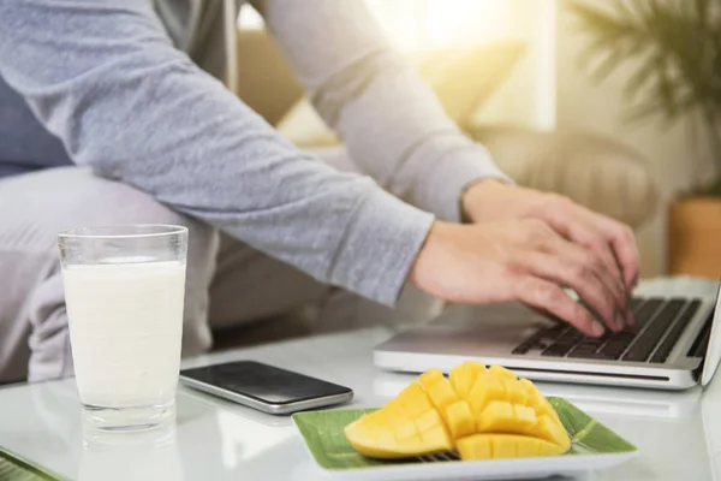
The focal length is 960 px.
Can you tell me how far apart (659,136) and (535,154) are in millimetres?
1407

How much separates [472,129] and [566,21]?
1025 millimetres

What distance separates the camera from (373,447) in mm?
494

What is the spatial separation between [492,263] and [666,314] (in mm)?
227

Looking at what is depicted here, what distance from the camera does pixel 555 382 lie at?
738 mm

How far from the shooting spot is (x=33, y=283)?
882mm

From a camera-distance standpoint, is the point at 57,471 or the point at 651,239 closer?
the point at 57,471

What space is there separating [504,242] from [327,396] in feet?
0.82

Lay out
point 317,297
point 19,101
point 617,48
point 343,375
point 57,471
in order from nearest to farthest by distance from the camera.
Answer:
point 57,471 → point 343,375 → point 19,101 → point 317,297 → point 617,48

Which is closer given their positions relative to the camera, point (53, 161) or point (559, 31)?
point (53, 161)

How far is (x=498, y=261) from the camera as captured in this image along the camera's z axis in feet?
2.72

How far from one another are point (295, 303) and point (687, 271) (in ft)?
5.55

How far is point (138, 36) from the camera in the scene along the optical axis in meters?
0.88

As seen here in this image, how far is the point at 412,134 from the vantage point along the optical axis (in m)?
1.18

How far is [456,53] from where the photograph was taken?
84.0 inches

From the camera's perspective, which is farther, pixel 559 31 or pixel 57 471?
pixel 559 31

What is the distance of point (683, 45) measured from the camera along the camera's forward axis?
116 inches

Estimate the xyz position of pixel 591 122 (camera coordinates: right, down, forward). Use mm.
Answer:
(745, -381, 3088)

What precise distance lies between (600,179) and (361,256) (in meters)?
1.12

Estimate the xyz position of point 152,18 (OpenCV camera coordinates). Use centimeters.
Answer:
(-20, -21, 90)

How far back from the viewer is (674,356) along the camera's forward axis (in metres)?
0.75

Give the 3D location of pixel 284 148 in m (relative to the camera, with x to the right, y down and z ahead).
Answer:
(-0.07, -0.08, 0.88)

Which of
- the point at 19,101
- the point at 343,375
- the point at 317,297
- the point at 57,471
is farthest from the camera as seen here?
the point at 317,297
